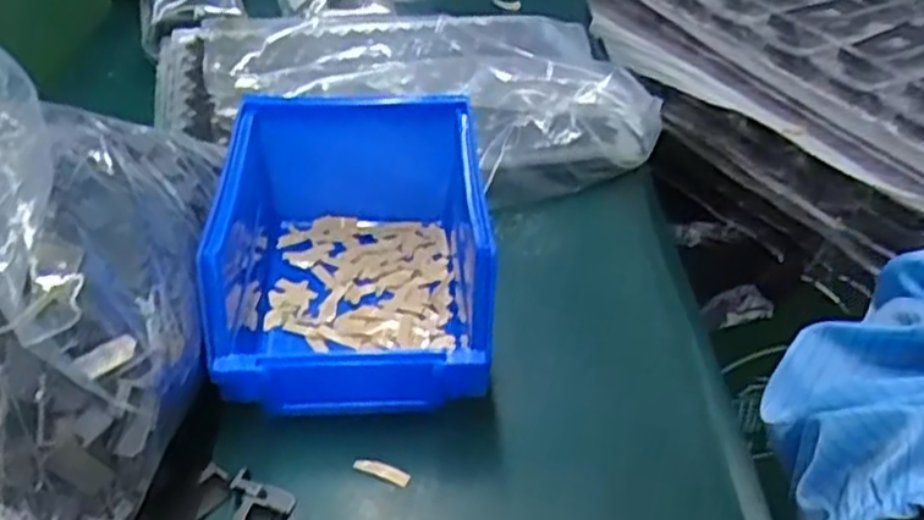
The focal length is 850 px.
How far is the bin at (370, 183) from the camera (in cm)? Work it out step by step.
Edge pixels: (346, 99), (346, 412)
Real size ≈ 13.3 cm
Size in pixels = 412 - 99 = 313 px
Distance = focal length * real size / size in pixels = 850 * 13.3 / 313 = 36.1 cm
